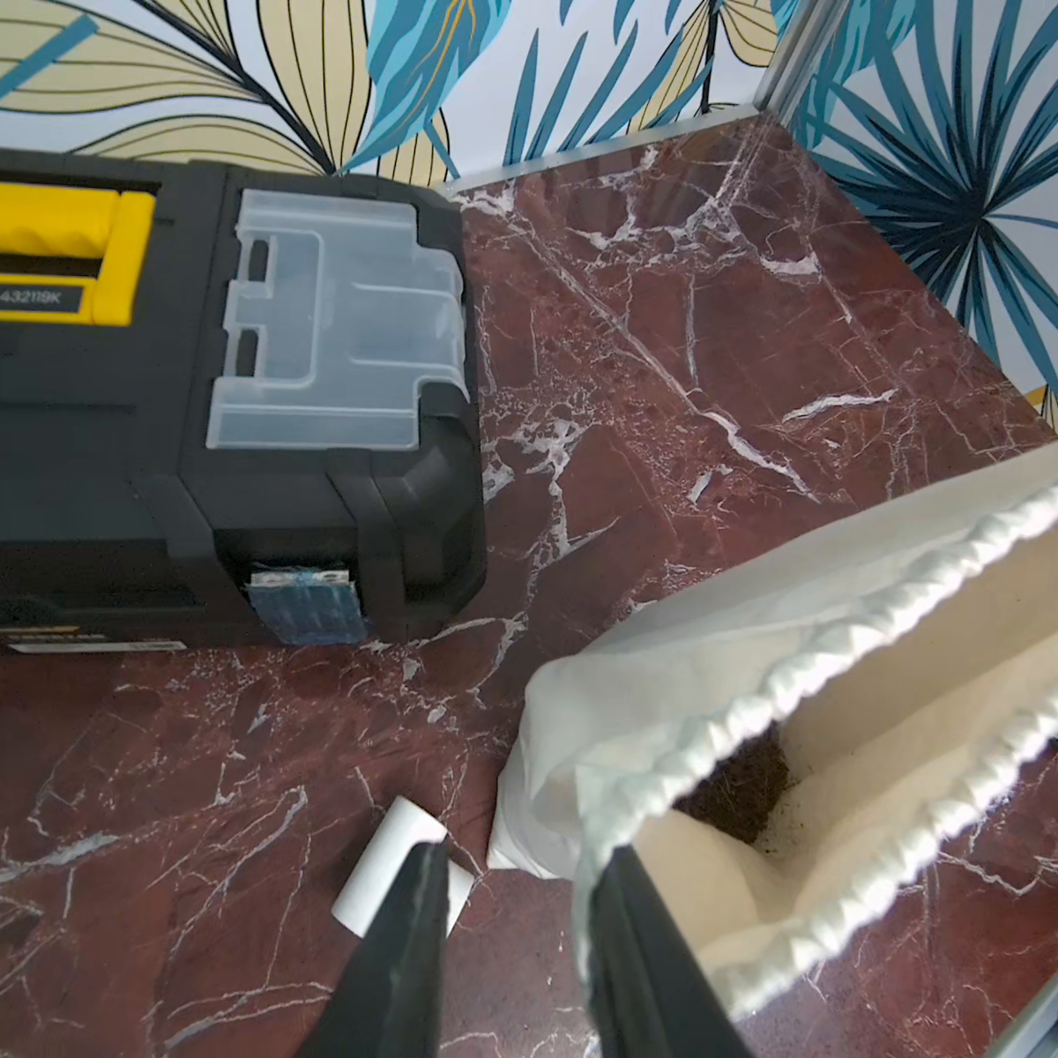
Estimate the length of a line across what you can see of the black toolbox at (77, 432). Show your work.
Physical span ~ 20.1 cm
Edges: (74, 631), (82, 157)
Span in the image = sqrt((82 - 74)**2 + (631 - 157)**2) = 474 px
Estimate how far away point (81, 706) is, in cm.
34.7
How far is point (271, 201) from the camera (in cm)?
27.7
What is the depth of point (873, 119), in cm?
65.1
